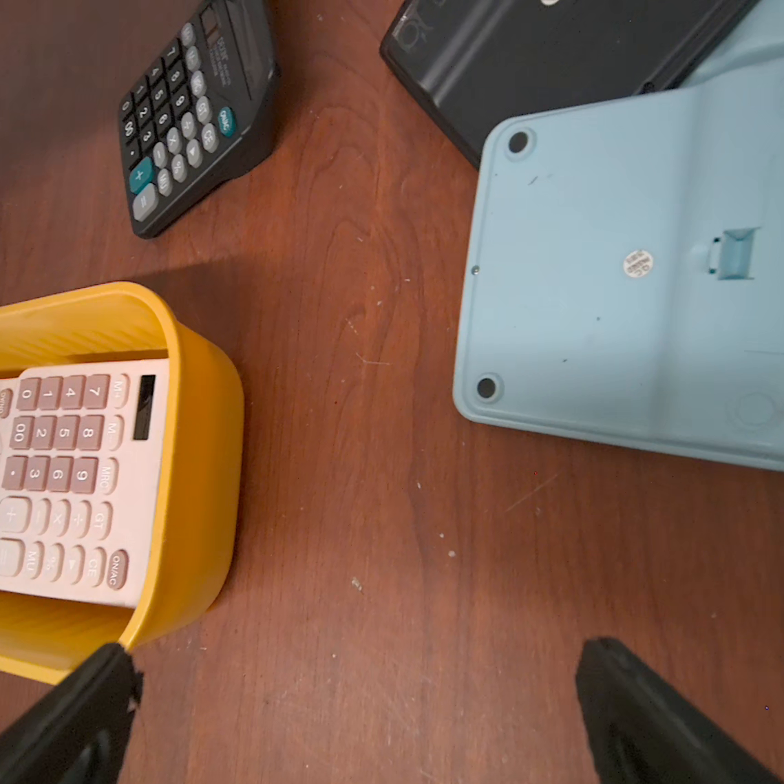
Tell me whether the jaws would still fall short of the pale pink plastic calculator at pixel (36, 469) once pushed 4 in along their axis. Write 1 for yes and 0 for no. 1
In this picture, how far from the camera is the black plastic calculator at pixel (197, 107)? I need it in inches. 11.1
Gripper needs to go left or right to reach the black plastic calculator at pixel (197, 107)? left
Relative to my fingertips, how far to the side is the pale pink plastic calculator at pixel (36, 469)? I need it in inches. left: 7.1
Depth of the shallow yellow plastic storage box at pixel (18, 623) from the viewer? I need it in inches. 9.4
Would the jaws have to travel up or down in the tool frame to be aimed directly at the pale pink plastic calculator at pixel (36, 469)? down
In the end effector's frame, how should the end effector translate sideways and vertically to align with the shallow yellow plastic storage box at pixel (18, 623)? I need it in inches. left: 7.0, down: 4.5
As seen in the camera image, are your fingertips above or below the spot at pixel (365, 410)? below
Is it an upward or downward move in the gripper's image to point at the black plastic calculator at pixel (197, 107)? up
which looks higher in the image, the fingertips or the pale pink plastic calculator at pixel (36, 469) the pale pink plastic calculator at pixel (36, 469)
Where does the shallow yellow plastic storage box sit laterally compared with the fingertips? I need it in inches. left: 7.0
